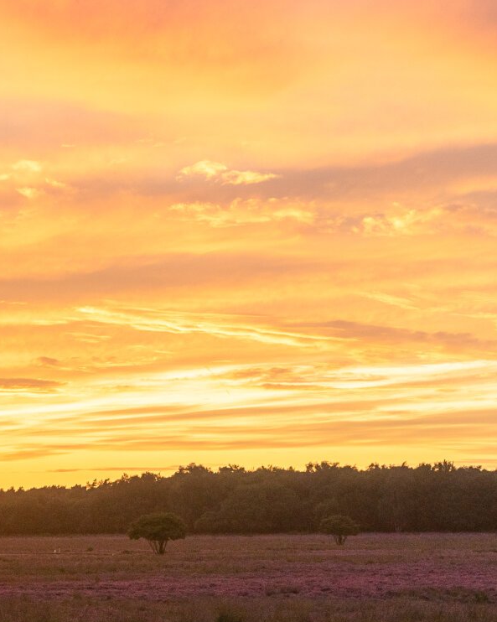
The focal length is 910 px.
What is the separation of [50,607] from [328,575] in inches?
827

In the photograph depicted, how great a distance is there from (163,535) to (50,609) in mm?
51562

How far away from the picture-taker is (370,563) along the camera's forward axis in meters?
59.0

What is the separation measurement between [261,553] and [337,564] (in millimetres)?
15993

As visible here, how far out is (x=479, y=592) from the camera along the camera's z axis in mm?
36426

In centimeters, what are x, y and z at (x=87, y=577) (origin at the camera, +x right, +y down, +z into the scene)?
(-881, 1443, 5053)

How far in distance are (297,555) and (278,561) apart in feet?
24.7

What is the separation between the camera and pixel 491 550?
256ft

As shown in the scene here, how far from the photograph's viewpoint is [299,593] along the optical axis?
122 feet

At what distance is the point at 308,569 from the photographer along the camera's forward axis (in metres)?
53.0

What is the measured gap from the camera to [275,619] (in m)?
25.1

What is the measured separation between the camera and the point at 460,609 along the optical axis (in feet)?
91.1

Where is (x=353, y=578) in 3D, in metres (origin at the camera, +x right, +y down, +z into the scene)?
(4.86, 12.53, 44.33)

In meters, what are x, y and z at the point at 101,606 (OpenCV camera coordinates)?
(-4.84, 9.64, 30.53)

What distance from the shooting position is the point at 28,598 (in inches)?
1328

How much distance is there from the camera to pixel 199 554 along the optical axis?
2967 inches
